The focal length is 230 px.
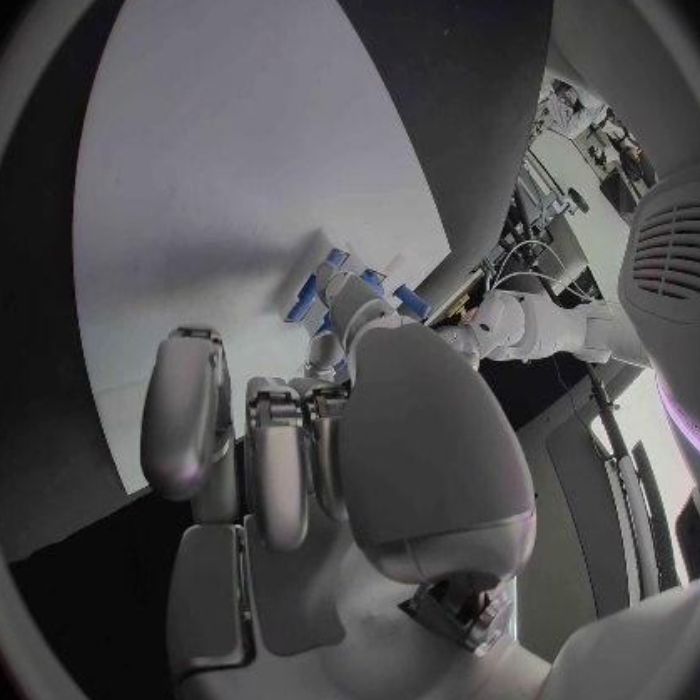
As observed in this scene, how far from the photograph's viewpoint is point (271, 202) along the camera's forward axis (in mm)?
87

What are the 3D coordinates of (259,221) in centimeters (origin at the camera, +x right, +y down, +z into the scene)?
(-4.1, -4.6, 9.1)

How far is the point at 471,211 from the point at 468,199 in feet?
0.143

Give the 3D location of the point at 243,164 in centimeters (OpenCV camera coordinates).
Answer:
(-3.9, -5.4, 6.6)

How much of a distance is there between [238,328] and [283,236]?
61mm

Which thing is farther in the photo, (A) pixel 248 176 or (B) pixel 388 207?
(B) pixel 388 207

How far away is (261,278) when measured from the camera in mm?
119

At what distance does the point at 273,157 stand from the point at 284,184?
0.013 meters

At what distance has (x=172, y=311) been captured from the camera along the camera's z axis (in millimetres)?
89

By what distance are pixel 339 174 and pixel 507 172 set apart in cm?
27.8

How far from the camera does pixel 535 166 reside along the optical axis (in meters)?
0.957

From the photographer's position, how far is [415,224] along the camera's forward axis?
0.605 feet

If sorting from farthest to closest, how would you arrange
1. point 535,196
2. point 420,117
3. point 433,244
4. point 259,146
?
point 535,196, point 433,244, point 420,117, point 259,146

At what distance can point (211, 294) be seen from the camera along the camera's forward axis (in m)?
0.101

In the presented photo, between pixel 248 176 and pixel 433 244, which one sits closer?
pixel 248 176

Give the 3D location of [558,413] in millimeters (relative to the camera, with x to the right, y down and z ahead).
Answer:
(2452, 593, 1891)

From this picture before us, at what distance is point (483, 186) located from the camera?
0.711 feet

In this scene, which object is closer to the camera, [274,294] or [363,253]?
[274,294]

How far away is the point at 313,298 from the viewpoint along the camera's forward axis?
0.146 meters

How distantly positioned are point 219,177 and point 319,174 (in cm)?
4.6

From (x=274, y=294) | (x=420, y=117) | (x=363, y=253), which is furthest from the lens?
(x=363, y=253)

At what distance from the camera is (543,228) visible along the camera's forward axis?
104.8cm

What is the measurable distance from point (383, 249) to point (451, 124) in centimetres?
9.8
